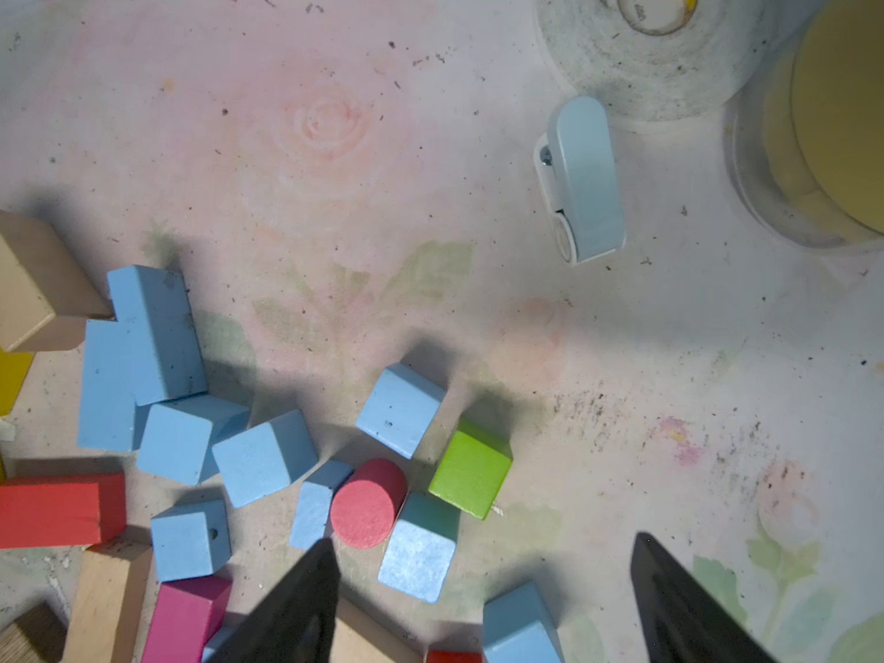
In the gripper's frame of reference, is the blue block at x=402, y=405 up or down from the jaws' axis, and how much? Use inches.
Down 0.9 in

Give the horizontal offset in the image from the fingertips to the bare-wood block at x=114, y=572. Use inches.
Left 7.3 in

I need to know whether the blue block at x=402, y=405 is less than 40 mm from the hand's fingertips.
No

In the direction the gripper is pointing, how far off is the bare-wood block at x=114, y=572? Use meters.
0.061 m

